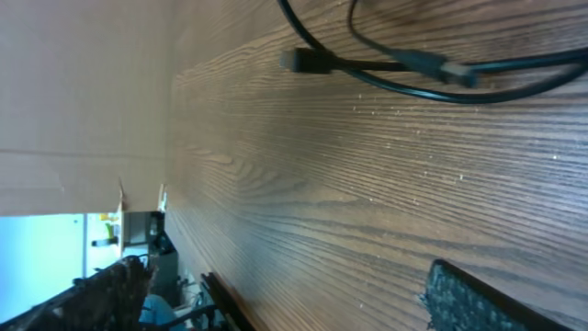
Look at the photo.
The vector from the surface at (204,41) to the surface at (488,149) has a length of 546 mm.
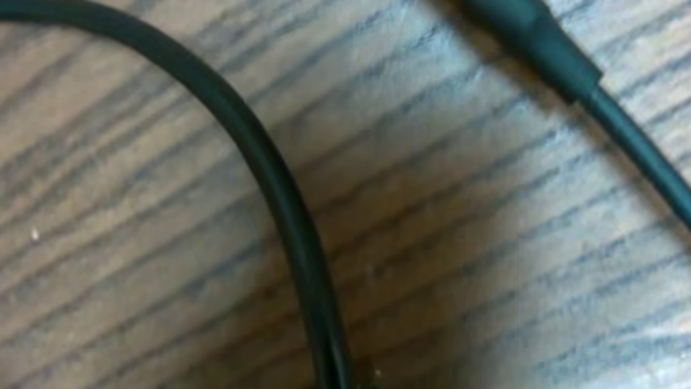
The vector from the surface at (374,282) to the surface at (219,178) has a length of 32 mm.
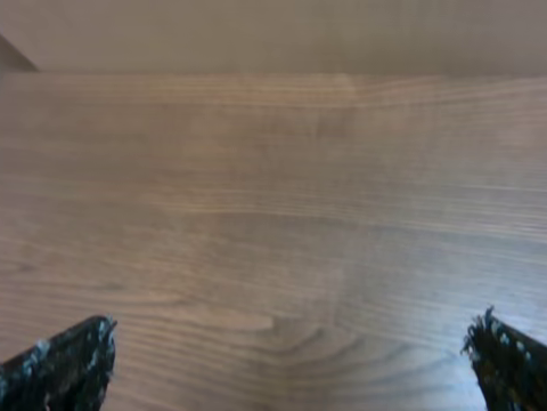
The vector from the surface at (172,126) to the surface at (458,357) has a length of 351 mm.
